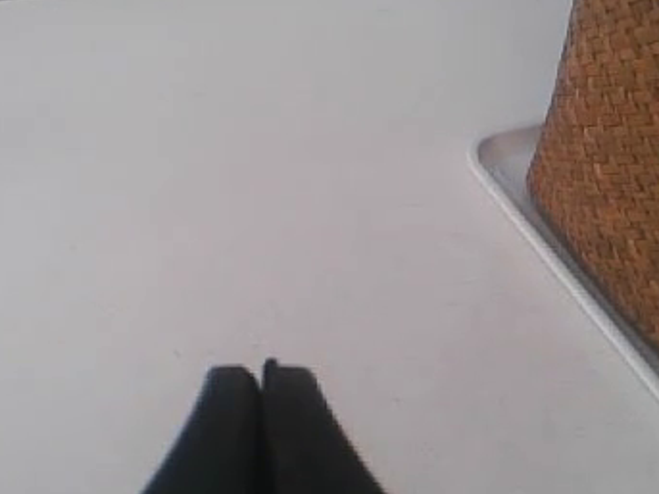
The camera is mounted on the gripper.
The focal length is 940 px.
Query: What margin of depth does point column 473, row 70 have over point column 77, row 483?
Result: around 27.5 cm
